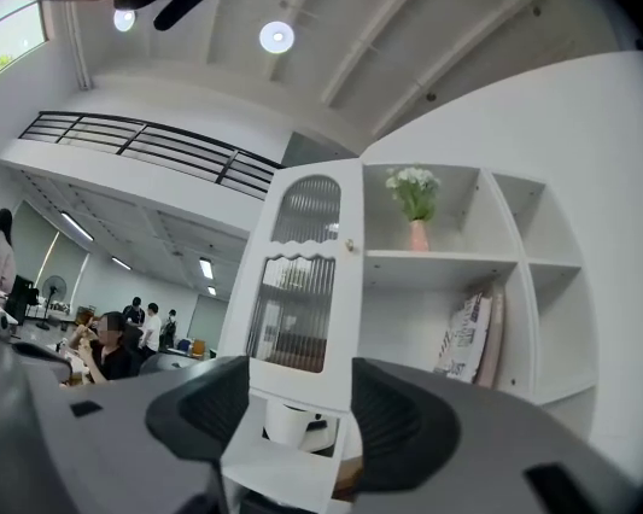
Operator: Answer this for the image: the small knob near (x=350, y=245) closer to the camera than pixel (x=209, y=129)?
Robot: Yes.
